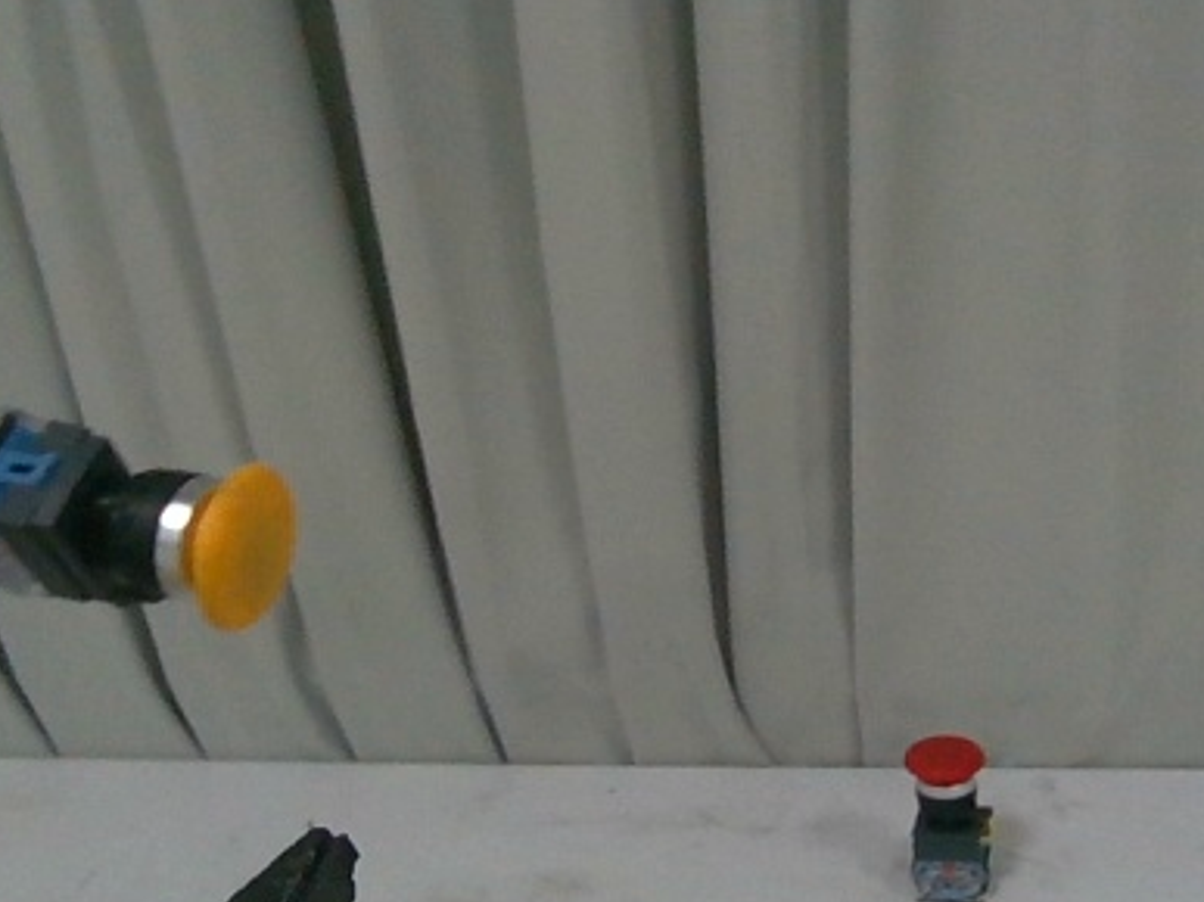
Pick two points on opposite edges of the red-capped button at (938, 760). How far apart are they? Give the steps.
True size: about 3.6 cm
Opposite edges: (906, 760), (984, 760)
Size in the image = 984 - 906 = 78 px
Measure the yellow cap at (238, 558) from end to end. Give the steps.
True size: about 3.4 cm
Opposite edges: (238, 471), (238, 629)
Size in the image = 629 - 471 = 158 px
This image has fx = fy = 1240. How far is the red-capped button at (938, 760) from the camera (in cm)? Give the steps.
Depth = focal length * true size / size in the image = 1240 * 3.6 / 78 = 57.2 cm
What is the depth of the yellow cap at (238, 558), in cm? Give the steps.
Depth = focal length * true size / size in the image = 1240 * 3.4 / 158 = 26.7 cm
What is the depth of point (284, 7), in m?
0.605
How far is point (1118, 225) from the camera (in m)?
0.557
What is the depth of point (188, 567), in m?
0.253
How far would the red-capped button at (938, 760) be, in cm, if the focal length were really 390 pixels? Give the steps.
Depth = focal length * true size / size in the image = 390 * 3.6 / 78 = 18.0 cm
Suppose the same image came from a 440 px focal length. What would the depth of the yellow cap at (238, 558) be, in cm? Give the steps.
Depth = focal length * true size / size in the image = 440 * 3.4 / 158 = 9.5 cm
